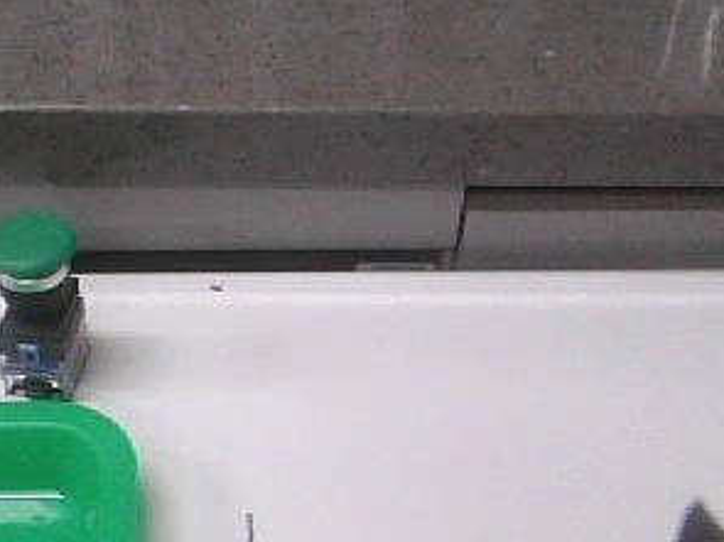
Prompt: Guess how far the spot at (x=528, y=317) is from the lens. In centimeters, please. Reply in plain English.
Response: From the viewpoint of this photo, the spot at (x=528, y=317) is 57.0 cm away.

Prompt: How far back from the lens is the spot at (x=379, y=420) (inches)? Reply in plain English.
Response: Relative to the camera, the spot at (x=379, y=420) sits at a depth of 20.2 in.

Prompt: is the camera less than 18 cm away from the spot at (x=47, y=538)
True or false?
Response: False

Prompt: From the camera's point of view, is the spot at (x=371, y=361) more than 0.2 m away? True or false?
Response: True

